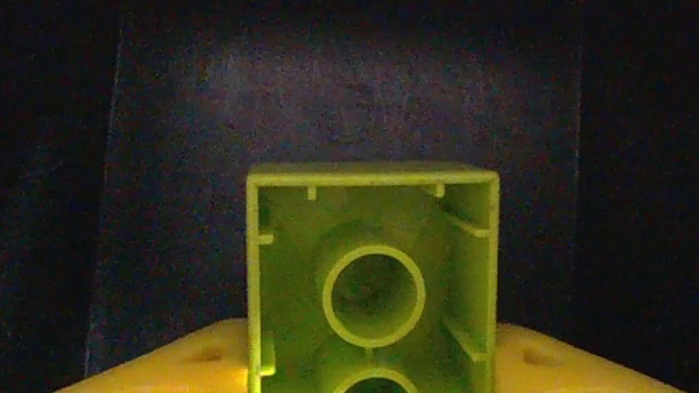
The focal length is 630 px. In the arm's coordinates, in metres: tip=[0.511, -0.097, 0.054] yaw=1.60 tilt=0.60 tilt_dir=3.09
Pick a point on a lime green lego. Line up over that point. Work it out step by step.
Lime green lego: pixel (349, 293)
Where the gripper would land: (370, 359)
Error right in the image ≈ -0.003 m
Error up in the image ≈ 0.011 m
Image right, in the arm's axes = (cos(yaw), sin(yaw)) = (cos(1.60), sin(1.60)) = (-0.029, 1.000)
Image up, in the arm's axes = (-sin(yaw), cos(yaw)) = (-1.000, -0.029)
Move = error right × image right + error up × image up = -0.003 × (-0.029, 1.000) + 0.011 × (-1.000, -0.029) = (-0.011, -0.003) m
New position = tip + move = (0.511, -0.097) + (-0.011, -0.003) = (0.500, -0.100) m
Length of the move = √((-0.011)² + (-0.003)²) = 0.011 m
Lined up to begin with (within 0.02 m)? 0.011 < 0.02, so yes
